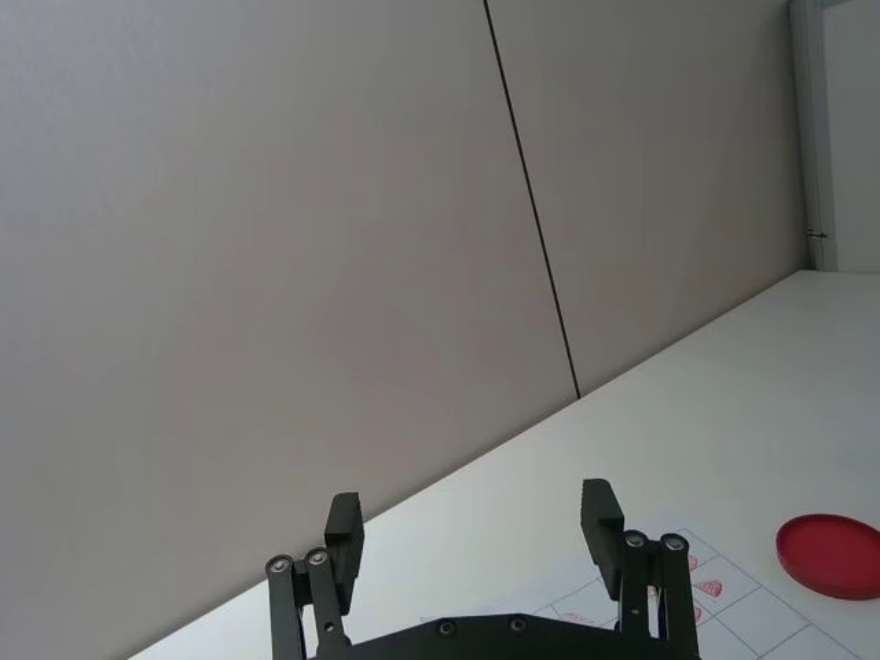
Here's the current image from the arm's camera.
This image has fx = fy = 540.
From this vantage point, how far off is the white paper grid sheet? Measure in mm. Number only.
298
